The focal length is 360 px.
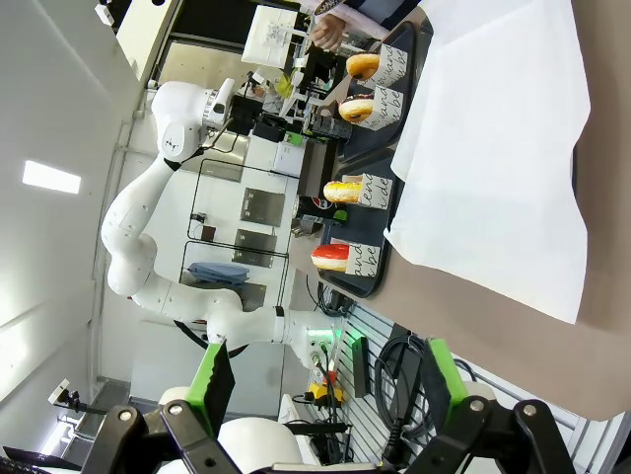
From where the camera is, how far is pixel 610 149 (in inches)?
7.73

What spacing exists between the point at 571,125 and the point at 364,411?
613 mm

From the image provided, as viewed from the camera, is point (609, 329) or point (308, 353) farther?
point (308, 353)

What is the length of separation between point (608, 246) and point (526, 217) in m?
0.082

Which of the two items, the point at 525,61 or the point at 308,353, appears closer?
the point at 525,61

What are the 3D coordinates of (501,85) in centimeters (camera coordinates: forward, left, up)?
(30.6, -19.5, 16.6)

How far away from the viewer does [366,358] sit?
2.254 ft

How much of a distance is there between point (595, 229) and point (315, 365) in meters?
0.679

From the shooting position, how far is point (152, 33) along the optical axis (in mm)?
1945

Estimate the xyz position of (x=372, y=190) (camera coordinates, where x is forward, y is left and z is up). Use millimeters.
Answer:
(491, -86, 81)

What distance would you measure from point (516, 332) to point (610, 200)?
137mm

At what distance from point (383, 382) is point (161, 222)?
57.83 inches

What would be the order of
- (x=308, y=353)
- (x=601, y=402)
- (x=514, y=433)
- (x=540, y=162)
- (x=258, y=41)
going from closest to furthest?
(x=514, y=433) < (x=601, y=402) < (x=540, y=162) < (x=308, y=353) < (x=258, y=41)

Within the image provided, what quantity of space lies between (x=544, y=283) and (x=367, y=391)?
491 mm

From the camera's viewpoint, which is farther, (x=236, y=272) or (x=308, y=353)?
(x=236, y=272)

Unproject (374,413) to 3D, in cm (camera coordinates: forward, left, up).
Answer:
(62.9, -12.1, -31.3)

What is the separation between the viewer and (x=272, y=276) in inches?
67.29

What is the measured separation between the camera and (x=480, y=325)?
313 millimetres

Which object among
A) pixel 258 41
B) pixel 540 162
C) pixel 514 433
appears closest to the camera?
pixel 514 433

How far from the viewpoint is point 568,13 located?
8.14 inches

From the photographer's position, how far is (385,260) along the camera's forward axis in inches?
19.57

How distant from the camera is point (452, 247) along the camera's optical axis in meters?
0.348

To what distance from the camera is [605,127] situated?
20.0 cm
